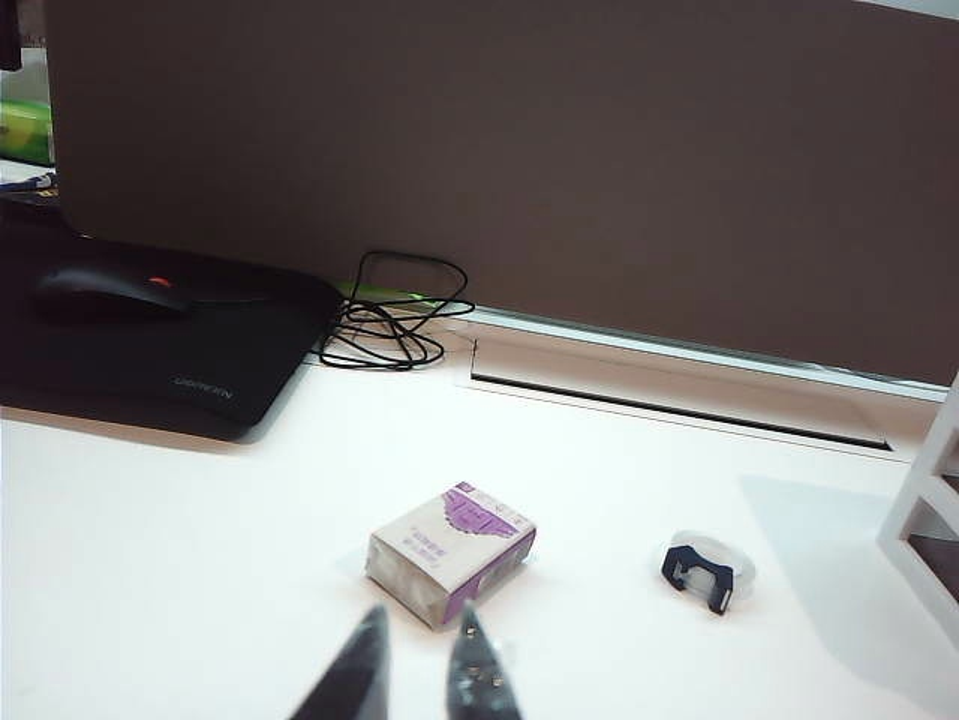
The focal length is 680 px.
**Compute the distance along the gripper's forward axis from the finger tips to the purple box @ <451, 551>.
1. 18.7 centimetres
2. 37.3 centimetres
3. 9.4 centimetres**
1

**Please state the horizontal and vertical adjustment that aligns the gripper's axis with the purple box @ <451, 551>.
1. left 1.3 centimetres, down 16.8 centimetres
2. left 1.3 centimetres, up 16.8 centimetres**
1

